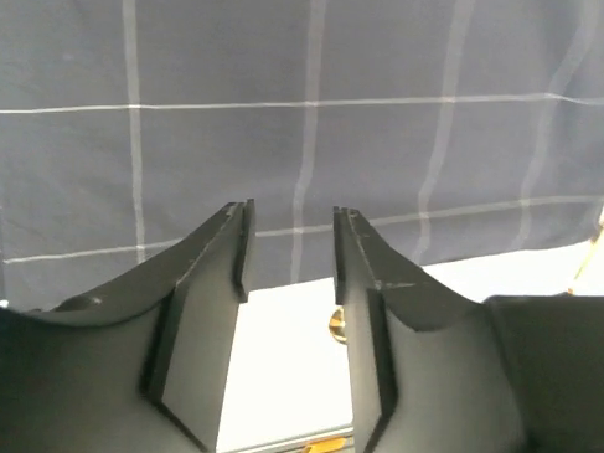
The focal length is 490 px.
[request] What depth would a depth sensor at the camera report for the cloth at (323, 46)? (Unit: centimetres) Just the number.
[reply] 27.8
[request] How far is the cloth at (323, 46) displaced sideways from the gripper fingers? (Unit: centimetres)
[reply] 1.2 right
